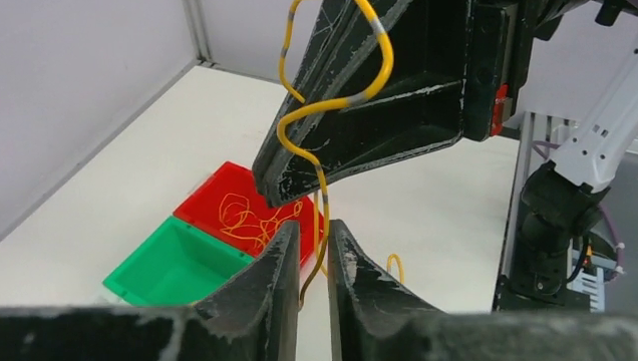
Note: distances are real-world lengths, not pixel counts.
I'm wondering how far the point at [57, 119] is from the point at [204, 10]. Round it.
41 cm
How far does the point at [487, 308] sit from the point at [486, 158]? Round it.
28 cm
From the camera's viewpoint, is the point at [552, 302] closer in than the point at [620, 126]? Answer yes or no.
no
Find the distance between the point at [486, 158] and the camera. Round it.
75 cm
